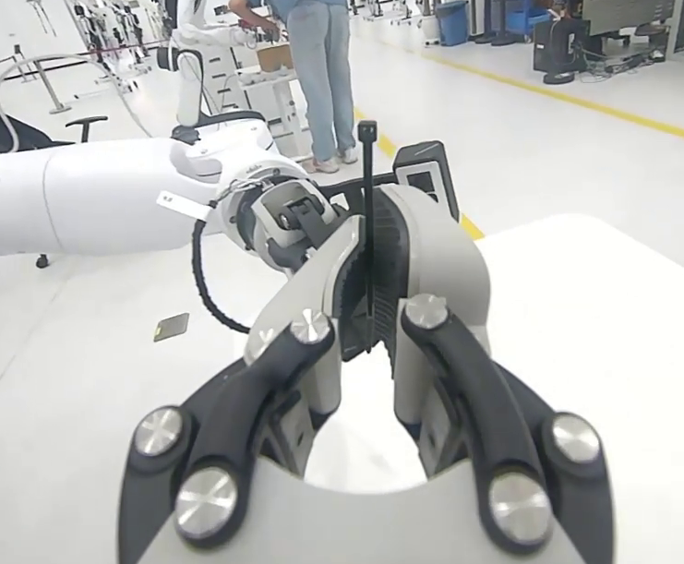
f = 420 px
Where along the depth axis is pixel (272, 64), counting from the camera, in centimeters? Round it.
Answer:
258 cm
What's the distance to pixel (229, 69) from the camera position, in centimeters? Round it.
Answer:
279 cm
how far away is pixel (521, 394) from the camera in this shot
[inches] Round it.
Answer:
3 in
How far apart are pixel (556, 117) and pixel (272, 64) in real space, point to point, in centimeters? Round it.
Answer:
197 cm
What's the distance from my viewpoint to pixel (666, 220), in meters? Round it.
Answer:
1.60 m
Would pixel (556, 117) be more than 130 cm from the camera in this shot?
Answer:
yes
